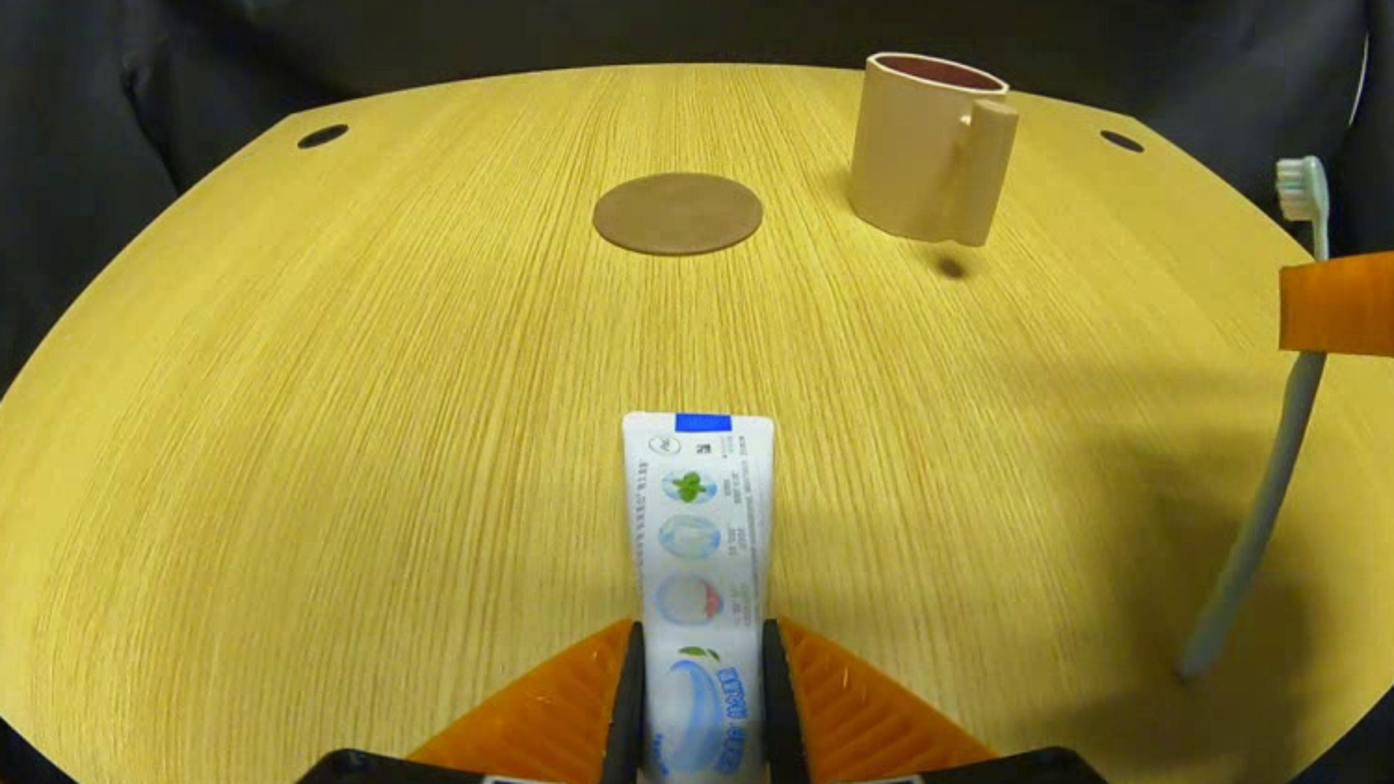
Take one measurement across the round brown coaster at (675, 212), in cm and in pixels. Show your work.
True size ≈ 9.0 cm
Edges: (593, 213), (762, 213)
Apparent size = 762 − 593 = 169 px
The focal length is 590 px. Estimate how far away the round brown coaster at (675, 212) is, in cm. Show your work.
Distance from the camera = focal length × true size / apparent size = 590 × 9.0 / 169 = 31.4 cm
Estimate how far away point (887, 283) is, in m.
0.263
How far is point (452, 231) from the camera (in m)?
0.294
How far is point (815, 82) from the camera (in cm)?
48.2
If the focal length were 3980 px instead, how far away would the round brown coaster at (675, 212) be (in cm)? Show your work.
Distance from the camera = focal length × true size / apparent size = 3980 × 9.0 / 169 = 212.0 cm
